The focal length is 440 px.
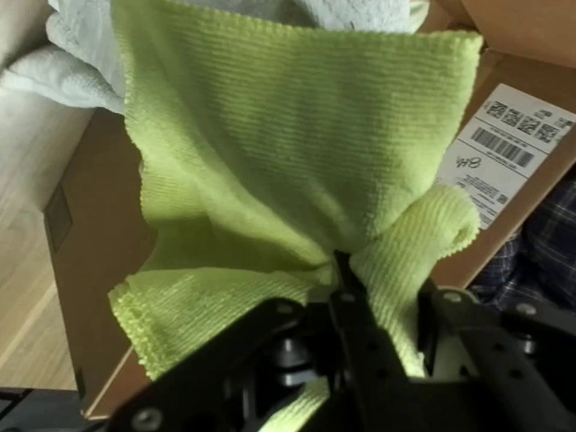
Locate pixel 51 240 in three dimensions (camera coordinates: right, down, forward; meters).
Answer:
(-0.237, 0.024, 0.447)

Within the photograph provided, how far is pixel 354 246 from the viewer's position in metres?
0.151

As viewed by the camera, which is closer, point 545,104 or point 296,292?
point 296,292

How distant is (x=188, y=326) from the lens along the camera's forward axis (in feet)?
0.500

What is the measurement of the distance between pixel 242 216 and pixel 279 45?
6.3 cm

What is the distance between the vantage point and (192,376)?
9.4 cm

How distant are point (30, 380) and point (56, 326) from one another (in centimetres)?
10.3

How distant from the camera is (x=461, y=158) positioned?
0.532 meters

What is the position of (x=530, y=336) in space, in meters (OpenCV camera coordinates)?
(0.063, 0.031, 0.113)

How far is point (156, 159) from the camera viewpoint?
6.61 inches

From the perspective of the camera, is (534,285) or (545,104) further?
(534,285)

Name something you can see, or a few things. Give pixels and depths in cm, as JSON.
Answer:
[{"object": "yellow towel", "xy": [294, 132], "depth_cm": 14.3}]

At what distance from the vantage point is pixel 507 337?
100 mm

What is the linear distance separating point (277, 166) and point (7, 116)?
0.385 m

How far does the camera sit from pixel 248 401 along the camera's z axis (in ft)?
0.340

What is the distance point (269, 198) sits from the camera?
0.517 feet

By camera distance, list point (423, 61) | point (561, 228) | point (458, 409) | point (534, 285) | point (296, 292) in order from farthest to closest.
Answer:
point (534, 285) > point (561, 228) > point (296, 292) > point (423, 61) > point (458, 409)

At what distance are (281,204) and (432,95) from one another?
6.2cm
